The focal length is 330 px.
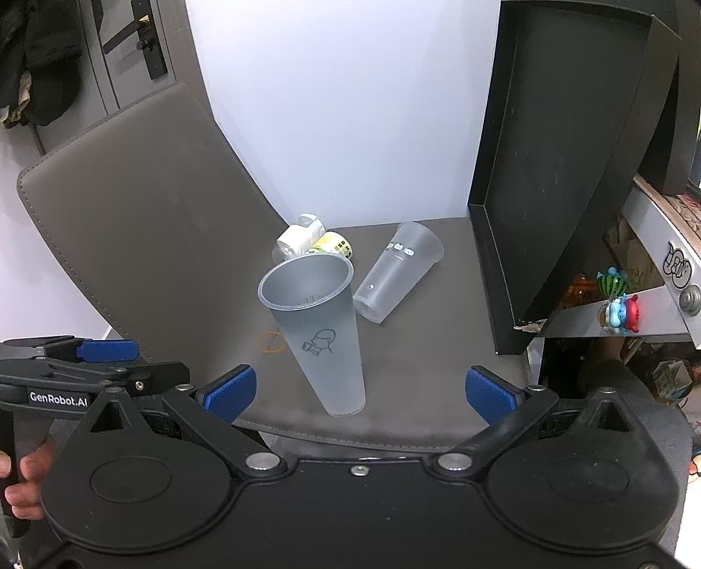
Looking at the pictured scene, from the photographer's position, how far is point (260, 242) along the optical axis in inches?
22.61

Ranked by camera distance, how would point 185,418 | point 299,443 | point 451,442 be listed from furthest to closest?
1. point 299,443
2. point 451,442
3. point 185,418

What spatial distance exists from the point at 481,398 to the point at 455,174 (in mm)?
538

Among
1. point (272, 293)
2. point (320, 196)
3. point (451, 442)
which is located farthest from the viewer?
point (320, 196)

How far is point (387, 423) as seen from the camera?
1.164 feet

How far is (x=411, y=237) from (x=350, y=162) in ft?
0.704

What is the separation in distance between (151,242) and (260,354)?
22.5 centimetres

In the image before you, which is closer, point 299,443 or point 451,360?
point 299,443

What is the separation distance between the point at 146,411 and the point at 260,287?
20.9 cm

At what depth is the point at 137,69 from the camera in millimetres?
431

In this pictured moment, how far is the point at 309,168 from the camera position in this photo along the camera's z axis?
0.598m

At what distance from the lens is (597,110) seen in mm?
200

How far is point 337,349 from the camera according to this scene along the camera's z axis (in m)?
0.289

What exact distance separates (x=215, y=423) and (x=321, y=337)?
203 mm

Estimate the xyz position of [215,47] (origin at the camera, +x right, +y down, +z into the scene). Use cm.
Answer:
(-25.8, -44.0, 41.7)

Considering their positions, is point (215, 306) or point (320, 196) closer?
point (215, 306)

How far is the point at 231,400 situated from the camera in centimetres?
10.7

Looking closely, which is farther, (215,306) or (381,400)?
(215,306)

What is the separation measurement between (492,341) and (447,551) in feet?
1.349

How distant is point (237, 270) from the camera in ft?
1.662

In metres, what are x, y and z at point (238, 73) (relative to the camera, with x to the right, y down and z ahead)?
(-0.216, -0.394, 0.458)

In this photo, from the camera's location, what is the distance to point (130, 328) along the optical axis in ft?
1.034

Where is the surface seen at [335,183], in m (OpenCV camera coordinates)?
(-0.046, -0.215, 0.616)
